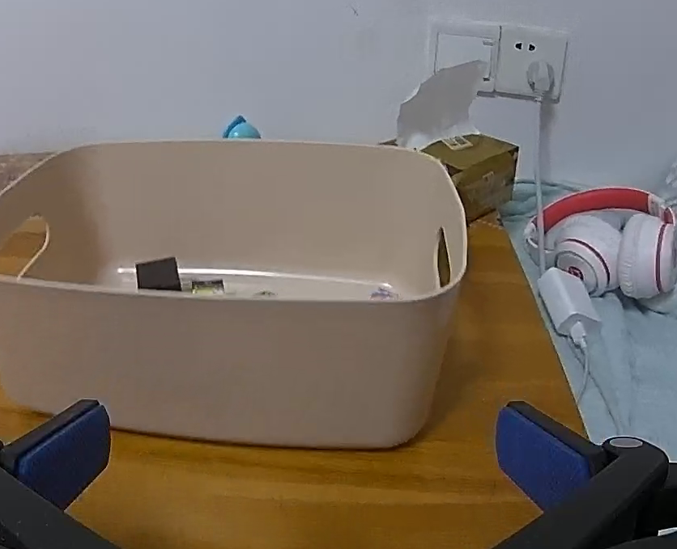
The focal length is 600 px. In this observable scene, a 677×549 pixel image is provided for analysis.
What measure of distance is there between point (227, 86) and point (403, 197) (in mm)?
379

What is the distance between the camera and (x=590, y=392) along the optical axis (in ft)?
1.693

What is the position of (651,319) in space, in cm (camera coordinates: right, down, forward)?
(33.4, 4.9, 58.3)

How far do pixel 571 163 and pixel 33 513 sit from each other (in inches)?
31.76

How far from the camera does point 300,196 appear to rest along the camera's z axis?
465mm

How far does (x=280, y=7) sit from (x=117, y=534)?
1.973ft

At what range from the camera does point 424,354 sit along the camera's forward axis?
0.988ft

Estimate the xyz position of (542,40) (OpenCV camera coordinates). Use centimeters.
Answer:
(25.4, -28.8, 67.8)

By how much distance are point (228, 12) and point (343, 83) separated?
0.549ft

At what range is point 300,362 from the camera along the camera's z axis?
0.967ft

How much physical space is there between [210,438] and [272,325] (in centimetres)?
10.4

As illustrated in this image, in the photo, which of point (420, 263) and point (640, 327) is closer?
point (420, 263)

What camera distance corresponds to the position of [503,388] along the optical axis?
0.399 metres

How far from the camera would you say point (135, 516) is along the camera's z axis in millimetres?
301

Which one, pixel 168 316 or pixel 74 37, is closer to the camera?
pixel 168 316

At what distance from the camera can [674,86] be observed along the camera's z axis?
0.699m

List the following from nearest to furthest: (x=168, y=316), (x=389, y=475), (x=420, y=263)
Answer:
1. (x=168, y=316)
2. (x=389, y=475)
3. (x=420, y=263)

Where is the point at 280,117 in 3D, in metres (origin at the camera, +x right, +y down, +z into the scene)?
(-0.073, -0.199, 0.750)

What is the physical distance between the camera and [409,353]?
29.5 cm

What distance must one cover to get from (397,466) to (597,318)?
1.021 ft

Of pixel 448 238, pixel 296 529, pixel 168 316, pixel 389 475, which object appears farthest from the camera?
pixel 448 238

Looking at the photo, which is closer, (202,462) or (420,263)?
(202,462)

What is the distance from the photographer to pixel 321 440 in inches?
13.15
